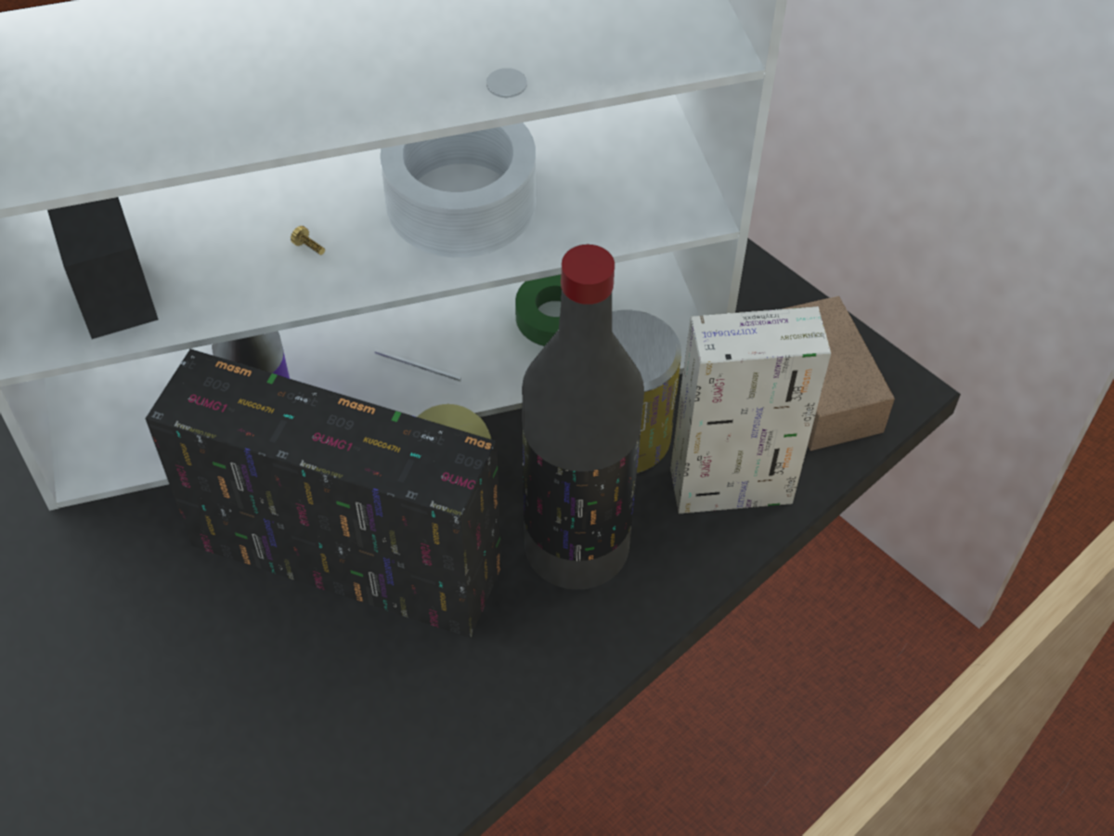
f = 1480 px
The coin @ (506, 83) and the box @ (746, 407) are 0.264 m apart.
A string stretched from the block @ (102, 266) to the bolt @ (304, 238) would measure 0.145 m.
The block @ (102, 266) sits 0.934 m from the camera.
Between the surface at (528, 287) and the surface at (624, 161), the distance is 0.146 m.
